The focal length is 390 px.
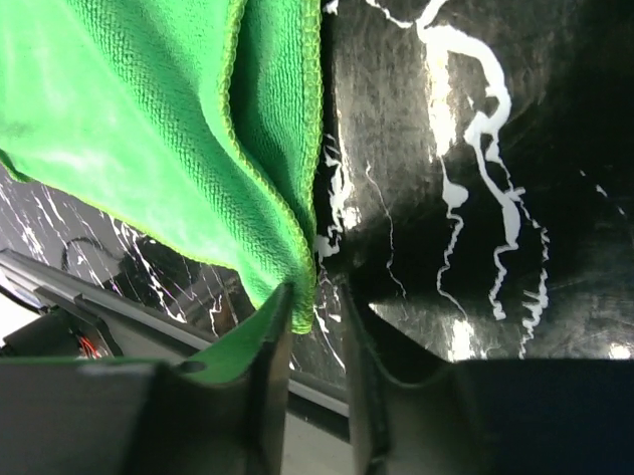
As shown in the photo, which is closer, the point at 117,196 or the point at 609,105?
the point at 609,105

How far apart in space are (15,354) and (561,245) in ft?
1.666

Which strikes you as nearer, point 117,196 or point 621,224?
point 621,224

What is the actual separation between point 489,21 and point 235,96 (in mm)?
78

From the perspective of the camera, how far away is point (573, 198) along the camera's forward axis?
8.9 centimetres

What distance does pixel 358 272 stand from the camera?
144 millimetres

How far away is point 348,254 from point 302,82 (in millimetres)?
60

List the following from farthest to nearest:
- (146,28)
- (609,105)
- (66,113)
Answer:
1. (66,113)
2. (146,28)
3. (609,105)

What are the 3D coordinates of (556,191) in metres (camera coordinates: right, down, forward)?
(0.056, -0.011, 0.091)

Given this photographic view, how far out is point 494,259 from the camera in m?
0.108

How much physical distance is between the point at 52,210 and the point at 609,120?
1.253ft

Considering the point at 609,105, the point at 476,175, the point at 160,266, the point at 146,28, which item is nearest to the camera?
the point at 609,105

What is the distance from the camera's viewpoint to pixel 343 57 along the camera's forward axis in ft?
0.355

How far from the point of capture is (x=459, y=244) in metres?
0.113

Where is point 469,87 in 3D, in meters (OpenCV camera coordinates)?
(0.036, -0.035, 0.092)

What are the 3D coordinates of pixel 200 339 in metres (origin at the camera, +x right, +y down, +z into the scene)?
(-0.080, 0.070, 0.268)

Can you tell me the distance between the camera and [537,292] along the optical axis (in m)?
0.105

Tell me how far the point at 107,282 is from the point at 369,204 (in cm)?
29.2

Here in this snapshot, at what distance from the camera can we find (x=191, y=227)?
0.185m

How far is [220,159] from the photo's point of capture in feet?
0.453

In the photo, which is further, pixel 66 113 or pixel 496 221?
pixel 66 113

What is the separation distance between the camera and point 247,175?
0.131 metres

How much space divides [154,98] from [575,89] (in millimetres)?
123
